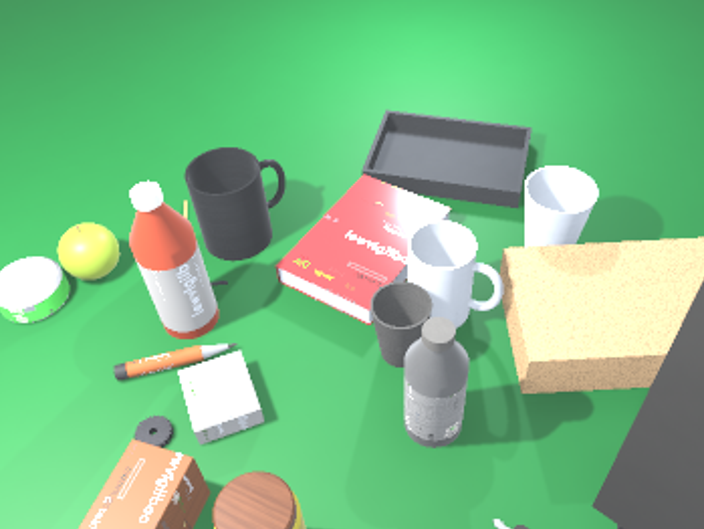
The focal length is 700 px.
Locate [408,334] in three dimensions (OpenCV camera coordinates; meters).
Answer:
(0.059, 0.074, 0.730)

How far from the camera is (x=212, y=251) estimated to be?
91.9 centimetres

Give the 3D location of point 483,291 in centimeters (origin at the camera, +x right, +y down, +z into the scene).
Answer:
(16.1, 3.5, 85.9)

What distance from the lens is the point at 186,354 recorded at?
797mm

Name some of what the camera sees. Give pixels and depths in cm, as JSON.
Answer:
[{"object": "box", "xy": [598, 309], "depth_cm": 75.1}, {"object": "book", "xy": [358, 247], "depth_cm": 88.1}, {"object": "mug", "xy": [239, 210], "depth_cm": 85.9}, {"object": "cup", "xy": [398, 311], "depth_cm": 79.1}]

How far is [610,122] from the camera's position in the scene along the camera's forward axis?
3.527 ft

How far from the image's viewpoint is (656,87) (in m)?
1.129

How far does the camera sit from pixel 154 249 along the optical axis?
72.8 cm

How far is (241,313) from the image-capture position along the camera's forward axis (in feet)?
2.808

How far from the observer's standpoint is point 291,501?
1.833 feet

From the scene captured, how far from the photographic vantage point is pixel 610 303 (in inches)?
29.75
